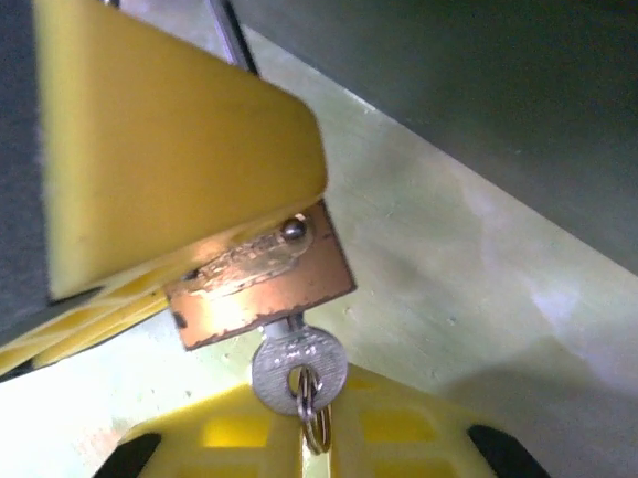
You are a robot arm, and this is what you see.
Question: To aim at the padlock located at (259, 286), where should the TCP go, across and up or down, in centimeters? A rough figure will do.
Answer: left: 1 / up: 4

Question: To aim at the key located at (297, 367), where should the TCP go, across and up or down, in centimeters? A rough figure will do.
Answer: left: 0 / up: 2

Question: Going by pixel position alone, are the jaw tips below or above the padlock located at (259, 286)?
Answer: below

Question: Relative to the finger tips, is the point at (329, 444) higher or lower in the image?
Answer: lower

